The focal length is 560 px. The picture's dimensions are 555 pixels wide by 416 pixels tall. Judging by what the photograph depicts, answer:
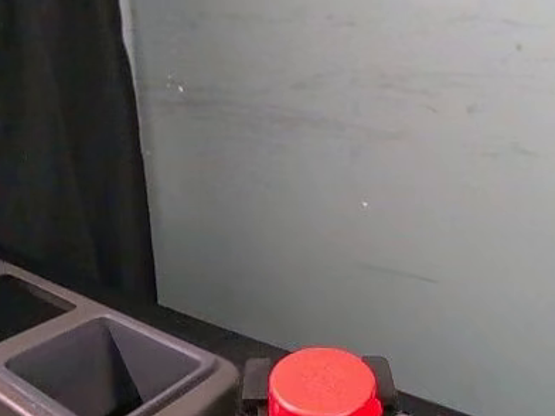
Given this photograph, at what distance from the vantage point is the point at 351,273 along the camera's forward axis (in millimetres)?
799

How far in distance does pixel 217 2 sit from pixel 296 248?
38.0 centimetres

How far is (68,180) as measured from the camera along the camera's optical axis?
929 mm

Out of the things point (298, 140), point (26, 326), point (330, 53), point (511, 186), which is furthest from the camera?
point (298, 140)

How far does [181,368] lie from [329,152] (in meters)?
0.58

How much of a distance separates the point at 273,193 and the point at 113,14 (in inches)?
15.05

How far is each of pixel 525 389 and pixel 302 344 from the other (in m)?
0.33

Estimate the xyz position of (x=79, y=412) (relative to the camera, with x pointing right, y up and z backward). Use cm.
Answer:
(-8.0, -8.3, -23.1)

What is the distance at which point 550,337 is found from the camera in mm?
671

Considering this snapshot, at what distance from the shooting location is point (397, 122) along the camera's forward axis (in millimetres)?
696

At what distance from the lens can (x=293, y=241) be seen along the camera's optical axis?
84.0 centimetres

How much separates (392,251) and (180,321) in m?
0.33

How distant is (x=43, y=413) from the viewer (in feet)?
0.58

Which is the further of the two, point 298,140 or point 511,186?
point 298,140

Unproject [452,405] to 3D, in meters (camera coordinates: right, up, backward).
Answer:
(0.238, -0.269, -0.774)

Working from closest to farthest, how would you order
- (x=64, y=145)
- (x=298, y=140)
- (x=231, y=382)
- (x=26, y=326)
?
(x=231, y=382), (x=26, y=326), (x=298, y=140), (x=64, y=145)

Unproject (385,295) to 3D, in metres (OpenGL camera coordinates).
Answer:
(0.150, -0.120, -0.779)

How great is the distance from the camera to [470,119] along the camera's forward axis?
2.116 feet

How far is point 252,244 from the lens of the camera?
0.89m

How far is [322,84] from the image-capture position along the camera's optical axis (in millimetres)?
738

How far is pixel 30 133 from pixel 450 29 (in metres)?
0.65

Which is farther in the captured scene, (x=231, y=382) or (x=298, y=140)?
(x=298, y=140)

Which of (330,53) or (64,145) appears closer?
(330,53)
